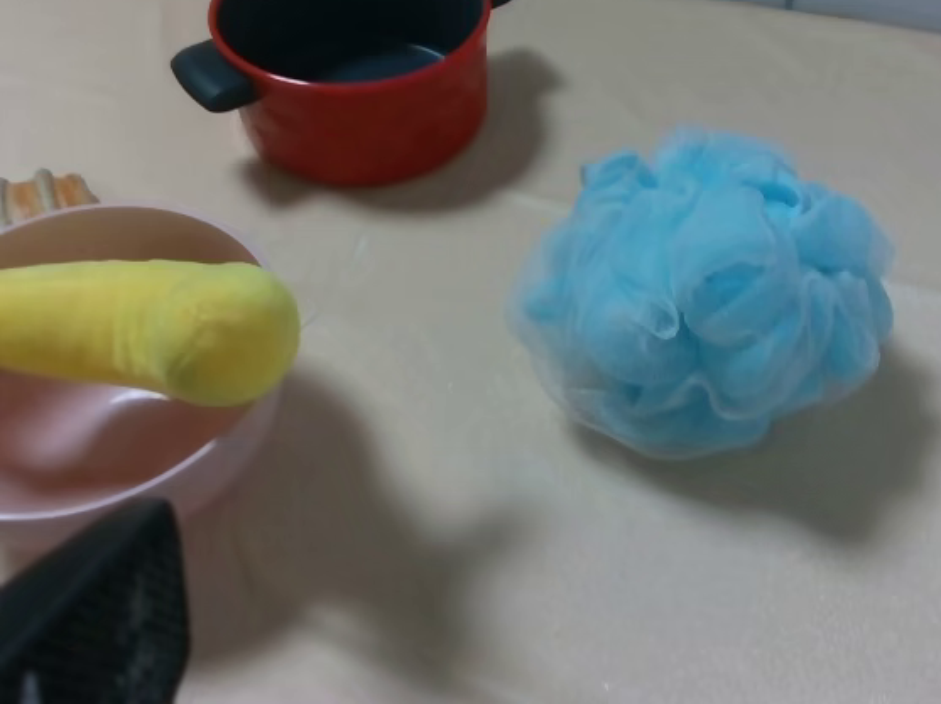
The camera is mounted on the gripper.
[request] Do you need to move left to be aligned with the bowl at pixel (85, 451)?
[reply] yes
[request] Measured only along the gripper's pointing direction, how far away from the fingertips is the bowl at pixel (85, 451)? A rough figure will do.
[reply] Roughly 28 cm ahead of the tips.
